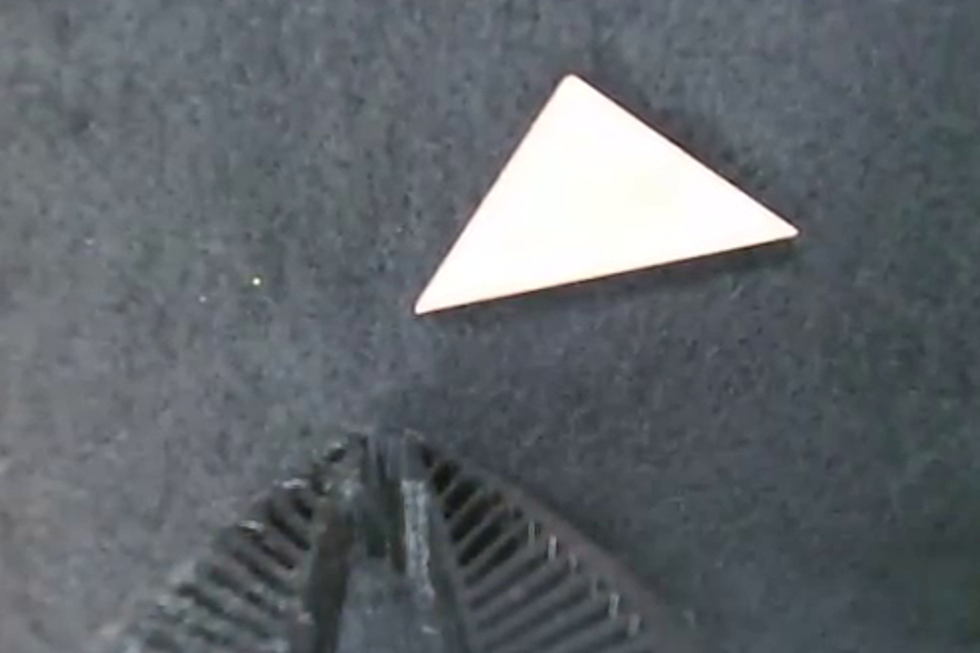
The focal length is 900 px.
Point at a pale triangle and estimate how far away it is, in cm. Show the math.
Location: (598, 208)
Endpoints: (566, 78), (606, 276)
Apparent span = sqrt((606 - 566)^2 + (276 - 78)^2) = 202 px
True span: about 2.6 cm
Depth = focal length * true span / apparent span = 900 * 2.6 / 202 = 11.6 cm
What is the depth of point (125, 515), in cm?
12.7
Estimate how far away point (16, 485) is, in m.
0.127
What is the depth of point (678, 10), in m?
0.115
